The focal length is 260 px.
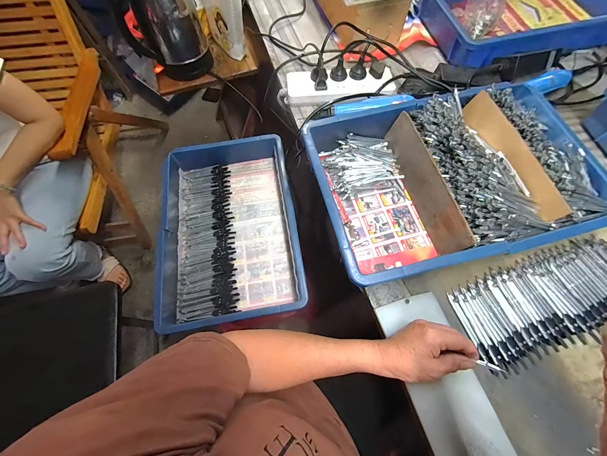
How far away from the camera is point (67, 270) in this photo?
2.357ft

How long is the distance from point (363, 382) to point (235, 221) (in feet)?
1.42

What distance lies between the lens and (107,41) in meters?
1.22

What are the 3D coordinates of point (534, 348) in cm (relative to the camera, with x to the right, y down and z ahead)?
(31.3, 16.3, 34.7)

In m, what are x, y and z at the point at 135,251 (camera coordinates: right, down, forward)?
(-0.694, 0.096, 1.056)

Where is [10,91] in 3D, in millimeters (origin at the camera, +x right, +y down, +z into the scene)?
(-652, -303, 570)

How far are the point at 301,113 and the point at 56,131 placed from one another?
64.3cm

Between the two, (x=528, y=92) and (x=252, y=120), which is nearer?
(x=528, y=92)

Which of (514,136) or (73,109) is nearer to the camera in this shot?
(514,136)

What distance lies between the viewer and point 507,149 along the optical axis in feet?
1.40

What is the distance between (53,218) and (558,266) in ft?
3.62

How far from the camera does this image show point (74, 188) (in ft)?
2.50

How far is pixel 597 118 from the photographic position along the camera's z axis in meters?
0.48

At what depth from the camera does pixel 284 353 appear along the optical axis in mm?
319

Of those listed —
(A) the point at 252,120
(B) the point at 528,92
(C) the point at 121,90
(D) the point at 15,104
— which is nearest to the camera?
(B) the point at 528,92

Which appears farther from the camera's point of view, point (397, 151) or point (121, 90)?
point (121, 90)

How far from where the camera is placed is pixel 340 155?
0.48m

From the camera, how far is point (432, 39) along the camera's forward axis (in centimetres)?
63.6

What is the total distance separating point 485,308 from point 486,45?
0.54m

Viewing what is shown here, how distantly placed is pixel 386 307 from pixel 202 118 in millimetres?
1487

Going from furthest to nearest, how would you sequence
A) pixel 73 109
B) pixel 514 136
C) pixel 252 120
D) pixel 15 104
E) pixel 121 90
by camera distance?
pixel 121 90
pixel 252 120
pixel 73 109
pixel 15 104
pixel 514 136

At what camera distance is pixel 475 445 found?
31.2cm

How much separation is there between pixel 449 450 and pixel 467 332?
0.477ft
